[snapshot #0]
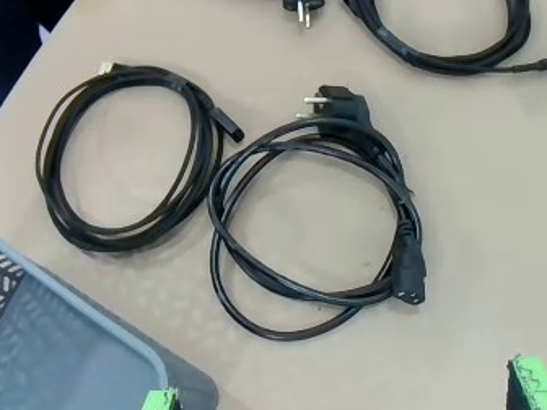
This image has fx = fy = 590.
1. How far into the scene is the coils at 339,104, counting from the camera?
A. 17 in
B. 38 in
A.
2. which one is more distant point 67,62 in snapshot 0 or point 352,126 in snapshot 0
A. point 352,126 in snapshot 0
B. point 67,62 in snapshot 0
B.
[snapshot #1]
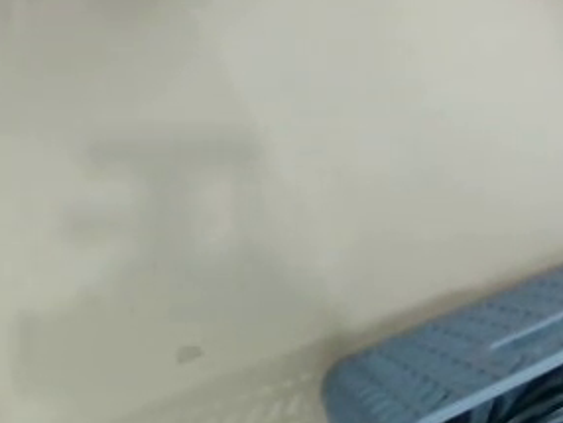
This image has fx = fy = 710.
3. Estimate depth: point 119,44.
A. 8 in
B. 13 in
B.
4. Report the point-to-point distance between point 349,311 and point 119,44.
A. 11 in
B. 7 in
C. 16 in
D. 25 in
B.
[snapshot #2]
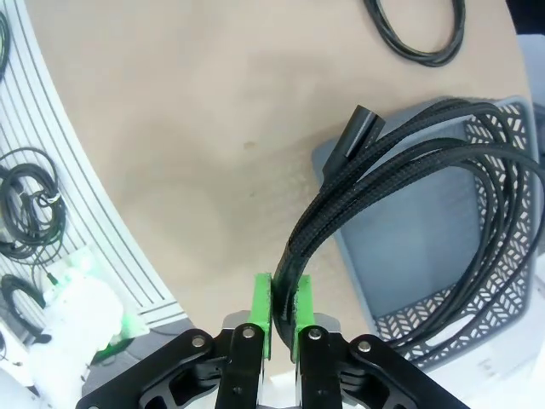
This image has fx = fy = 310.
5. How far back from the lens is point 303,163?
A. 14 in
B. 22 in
A.
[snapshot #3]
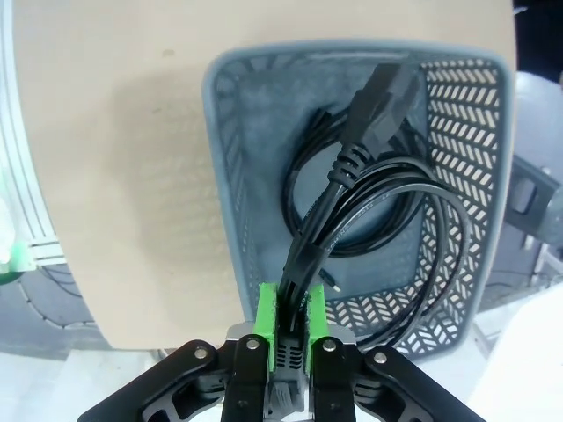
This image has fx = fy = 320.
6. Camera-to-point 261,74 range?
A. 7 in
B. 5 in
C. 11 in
C.
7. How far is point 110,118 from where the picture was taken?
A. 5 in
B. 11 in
B.
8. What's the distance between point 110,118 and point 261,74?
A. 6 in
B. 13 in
A.
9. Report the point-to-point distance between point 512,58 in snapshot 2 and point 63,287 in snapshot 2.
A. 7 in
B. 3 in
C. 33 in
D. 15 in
C.
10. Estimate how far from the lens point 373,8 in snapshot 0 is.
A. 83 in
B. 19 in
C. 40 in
B.
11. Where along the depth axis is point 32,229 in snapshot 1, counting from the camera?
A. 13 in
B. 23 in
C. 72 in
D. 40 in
A.
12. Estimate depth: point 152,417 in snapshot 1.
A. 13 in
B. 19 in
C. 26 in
A.
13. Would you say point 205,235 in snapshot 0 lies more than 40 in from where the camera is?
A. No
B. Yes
A.
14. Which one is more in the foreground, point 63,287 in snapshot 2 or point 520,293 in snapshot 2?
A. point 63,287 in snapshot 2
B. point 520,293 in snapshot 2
B.
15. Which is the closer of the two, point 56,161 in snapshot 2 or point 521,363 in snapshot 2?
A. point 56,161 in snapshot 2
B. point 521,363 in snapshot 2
A.
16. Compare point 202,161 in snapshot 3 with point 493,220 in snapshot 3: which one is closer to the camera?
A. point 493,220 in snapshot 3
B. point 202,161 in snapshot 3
A.
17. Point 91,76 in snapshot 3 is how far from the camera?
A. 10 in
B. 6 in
A.
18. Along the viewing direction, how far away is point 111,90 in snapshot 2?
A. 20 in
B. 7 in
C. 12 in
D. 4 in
C.
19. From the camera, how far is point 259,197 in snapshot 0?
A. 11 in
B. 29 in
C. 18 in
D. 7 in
C.
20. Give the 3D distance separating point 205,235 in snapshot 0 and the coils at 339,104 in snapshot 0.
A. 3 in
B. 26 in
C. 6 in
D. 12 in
C.
